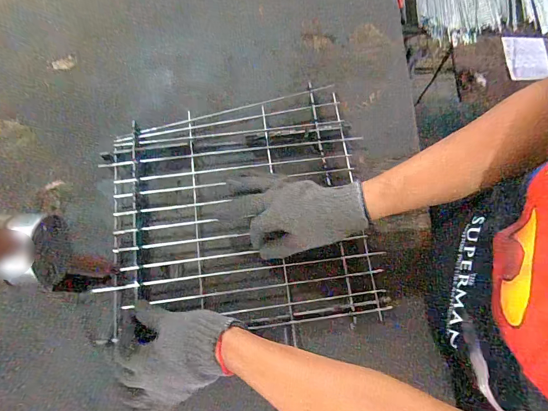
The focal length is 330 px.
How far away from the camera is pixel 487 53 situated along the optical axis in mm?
1081

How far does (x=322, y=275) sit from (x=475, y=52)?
1046mm

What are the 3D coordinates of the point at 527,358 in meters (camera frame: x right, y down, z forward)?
(0.158, 0.095, 0.205)

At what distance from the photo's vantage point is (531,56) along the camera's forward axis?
1.07m

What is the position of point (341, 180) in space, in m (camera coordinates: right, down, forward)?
(0.100, -0.037, 0.488)

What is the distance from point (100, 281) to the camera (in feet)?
1.44

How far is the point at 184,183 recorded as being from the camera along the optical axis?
0.48m

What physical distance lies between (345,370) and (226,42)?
1.694 feet

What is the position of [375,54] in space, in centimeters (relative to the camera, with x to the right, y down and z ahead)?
(17.5, -26.0, 56.7)

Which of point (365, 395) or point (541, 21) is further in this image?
point (541, 21)

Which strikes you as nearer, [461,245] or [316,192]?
[461,245]

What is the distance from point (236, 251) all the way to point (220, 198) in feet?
0.27

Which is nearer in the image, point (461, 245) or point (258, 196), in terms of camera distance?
point (461, 245)

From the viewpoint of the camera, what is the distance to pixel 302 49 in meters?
0.57

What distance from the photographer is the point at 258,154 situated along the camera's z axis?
50.5cm

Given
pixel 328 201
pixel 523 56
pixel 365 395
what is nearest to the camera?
pixel 365 395

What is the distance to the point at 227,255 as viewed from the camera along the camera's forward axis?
17.96 inches

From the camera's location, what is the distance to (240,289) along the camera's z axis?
1.454ft

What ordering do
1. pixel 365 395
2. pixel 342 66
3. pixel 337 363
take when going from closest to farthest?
pixel 365 395 → pixel 337 363 → pixel 342 66

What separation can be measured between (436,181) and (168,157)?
14.35 inches

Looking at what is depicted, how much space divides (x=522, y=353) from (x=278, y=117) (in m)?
0.42

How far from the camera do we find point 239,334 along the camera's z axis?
357 millimetres

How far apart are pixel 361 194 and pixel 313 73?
262mm
